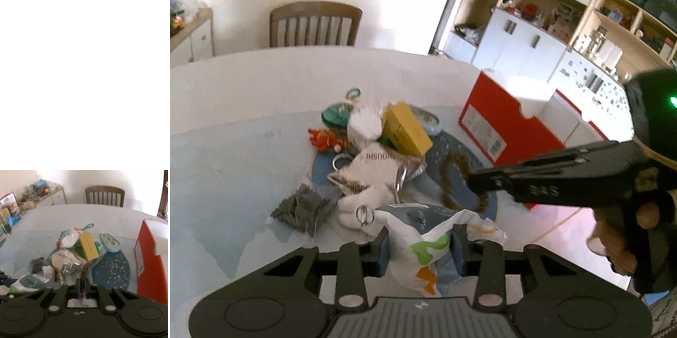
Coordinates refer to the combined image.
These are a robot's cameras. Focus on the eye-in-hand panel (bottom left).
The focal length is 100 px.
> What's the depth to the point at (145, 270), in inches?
Somewhere near 6.9in.
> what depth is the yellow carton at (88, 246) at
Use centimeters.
Depth: 24.4cm.
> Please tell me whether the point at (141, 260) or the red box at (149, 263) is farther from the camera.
The point at (141, 260) lies farther out.
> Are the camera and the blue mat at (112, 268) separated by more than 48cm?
Nope
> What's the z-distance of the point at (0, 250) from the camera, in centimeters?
It's 36.2cm away.
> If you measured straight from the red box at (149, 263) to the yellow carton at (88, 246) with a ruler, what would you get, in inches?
I'd say 5.9in.
